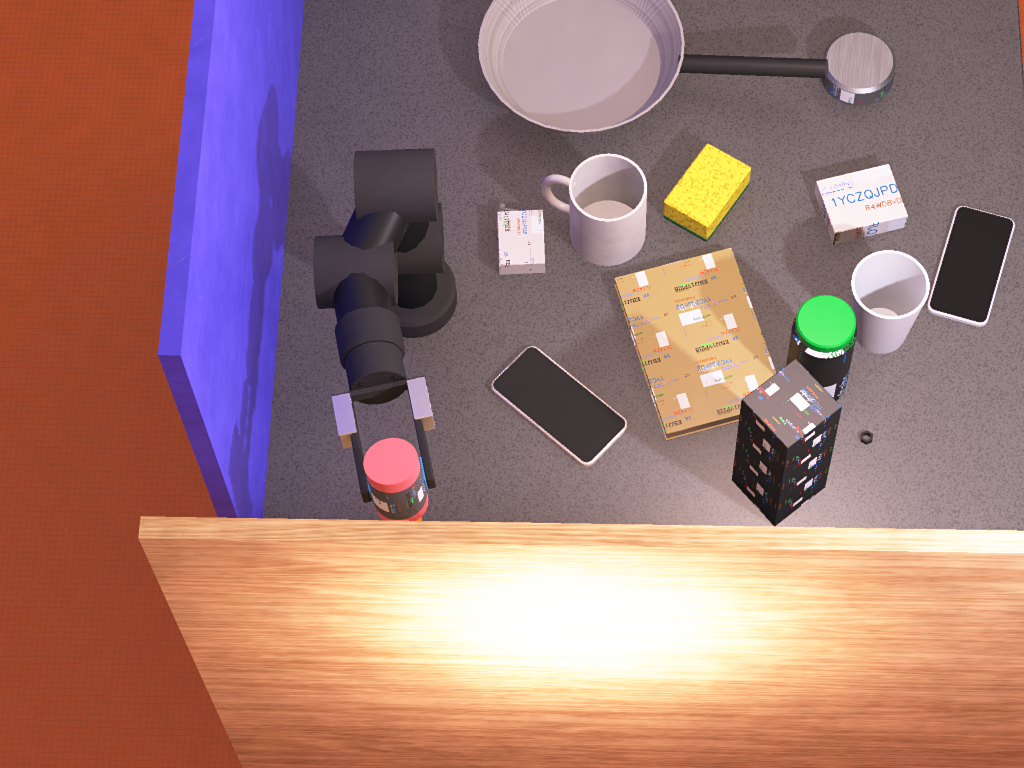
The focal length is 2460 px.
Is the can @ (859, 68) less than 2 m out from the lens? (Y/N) N.
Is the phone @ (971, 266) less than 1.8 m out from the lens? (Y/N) N.
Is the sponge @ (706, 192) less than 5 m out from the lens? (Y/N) Y.
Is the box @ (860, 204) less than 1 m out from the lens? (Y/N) N.
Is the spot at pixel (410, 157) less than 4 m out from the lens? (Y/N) Y.
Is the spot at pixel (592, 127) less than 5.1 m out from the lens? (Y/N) Y.
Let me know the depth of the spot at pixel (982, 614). 2.18 m.
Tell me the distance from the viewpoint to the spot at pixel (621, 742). 2.55 m.
